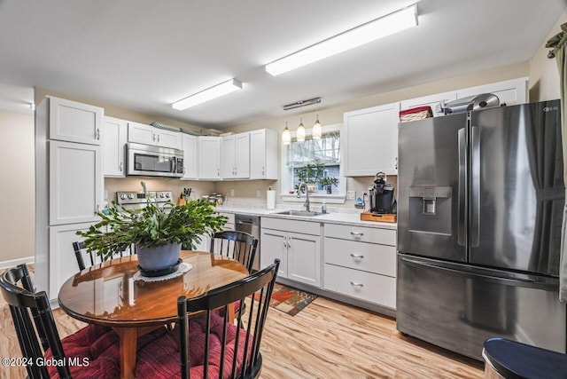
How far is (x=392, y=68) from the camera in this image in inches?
95.6

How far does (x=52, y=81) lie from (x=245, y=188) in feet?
9.14

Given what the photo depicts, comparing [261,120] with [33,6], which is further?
[261,120]

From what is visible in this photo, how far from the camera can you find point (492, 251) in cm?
168

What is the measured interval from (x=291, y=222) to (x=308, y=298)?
2.86ft

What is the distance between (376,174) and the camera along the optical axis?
2.76 m

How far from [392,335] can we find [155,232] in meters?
2.05

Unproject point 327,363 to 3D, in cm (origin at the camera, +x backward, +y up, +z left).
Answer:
(-176, -125, -31)

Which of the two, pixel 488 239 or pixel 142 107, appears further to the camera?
pixel 142 107

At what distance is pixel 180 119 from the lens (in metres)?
4.20

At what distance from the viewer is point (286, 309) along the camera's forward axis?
252cm

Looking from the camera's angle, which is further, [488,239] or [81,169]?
[81,169]

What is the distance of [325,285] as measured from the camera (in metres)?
2.69

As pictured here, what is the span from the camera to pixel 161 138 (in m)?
3.74

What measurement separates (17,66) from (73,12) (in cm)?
133

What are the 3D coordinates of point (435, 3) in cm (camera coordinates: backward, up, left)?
(-160, 120, -99)

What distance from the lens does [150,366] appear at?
3.32 feet

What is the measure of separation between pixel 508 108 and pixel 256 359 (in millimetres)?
2150

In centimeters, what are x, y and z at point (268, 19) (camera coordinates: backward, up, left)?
(-174, 120, 10)

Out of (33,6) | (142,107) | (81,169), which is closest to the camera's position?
(33,6)

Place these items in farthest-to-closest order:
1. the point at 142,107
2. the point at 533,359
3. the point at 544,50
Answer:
the point at 142,107 → the point at 544,50 → the point at 533,359

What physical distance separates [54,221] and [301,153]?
3.06 meters

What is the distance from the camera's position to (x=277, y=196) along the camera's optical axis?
13.1 feet
